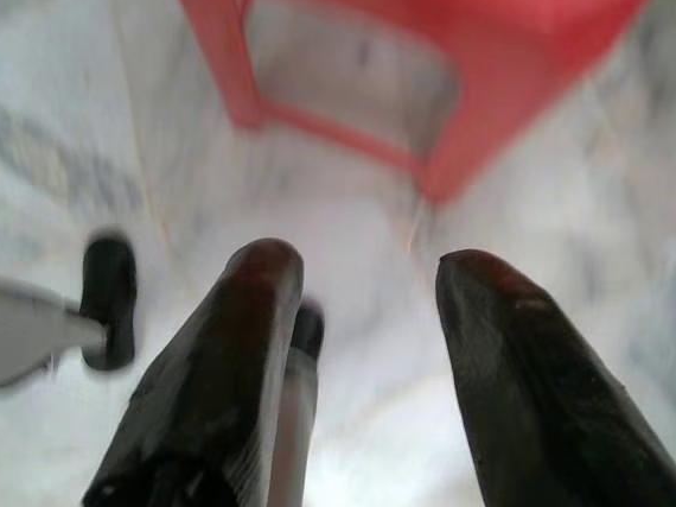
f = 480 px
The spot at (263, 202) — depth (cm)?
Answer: The spot at (263, 202) sits about 66.3 centimeters away.
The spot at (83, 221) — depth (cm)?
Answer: The spot at (83, 221) sits about 67.3 centimeters away.
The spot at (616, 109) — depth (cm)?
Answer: The spot at (616, 109) sits about 66.5 centimeters away.
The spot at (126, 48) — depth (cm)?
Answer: The spot at (126, 48) sits about 65.9 centimeters away.
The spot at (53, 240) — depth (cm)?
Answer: The spot at (53, 240) sits about 67.6 centimeters away.
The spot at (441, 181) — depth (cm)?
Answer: The spot at (441, 181) sits about 52.7 centimeters away.
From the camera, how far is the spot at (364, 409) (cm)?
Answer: Roughly 66.8 centimeters from the viewpoint.
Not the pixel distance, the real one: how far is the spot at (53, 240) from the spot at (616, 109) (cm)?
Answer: Around 81.9 centimeters.
